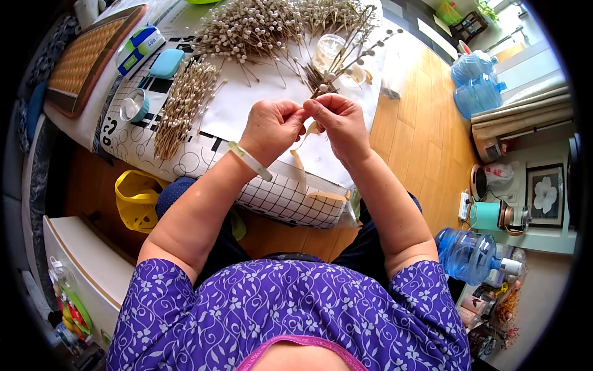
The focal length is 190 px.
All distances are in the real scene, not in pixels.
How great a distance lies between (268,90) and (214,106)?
0.376 feet

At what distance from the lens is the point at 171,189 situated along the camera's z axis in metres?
0.274

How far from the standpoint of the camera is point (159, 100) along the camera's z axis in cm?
32.1

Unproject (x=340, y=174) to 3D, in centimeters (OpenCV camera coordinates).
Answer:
(9.4, -1.6, 36.9)

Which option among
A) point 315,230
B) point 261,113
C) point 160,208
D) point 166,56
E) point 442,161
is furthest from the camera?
point 442,161

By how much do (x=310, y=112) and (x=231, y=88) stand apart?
0.669ft

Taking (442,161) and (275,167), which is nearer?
(275,167)

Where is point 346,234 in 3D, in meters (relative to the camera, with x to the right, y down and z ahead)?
(0.231, 0.221, 0.774)

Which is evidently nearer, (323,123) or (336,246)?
(323,123)

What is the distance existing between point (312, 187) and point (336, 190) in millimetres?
49

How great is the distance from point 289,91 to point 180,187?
27.7 cm

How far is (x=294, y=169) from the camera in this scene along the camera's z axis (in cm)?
35.1

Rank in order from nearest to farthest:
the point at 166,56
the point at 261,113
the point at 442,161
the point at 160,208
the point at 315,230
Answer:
the point at 261,113 < the point at 160,208 < the point at 166,56 < the point at 315,230 < the point at 442,161

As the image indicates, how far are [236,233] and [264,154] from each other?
22.58 inches

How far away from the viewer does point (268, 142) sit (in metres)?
0.228

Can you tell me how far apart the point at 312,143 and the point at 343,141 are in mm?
120

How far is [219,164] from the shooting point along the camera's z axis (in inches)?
9.13

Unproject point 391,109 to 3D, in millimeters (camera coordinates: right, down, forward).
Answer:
(509, -378, 835)

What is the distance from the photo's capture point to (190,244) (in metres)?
0.223

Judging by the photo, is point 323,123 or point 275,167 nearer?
point 323,123

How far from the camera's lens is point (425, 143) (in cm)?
85.1

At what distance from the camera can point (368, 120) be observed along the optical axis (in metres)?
0.389

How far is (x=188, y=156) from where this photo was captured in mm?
323
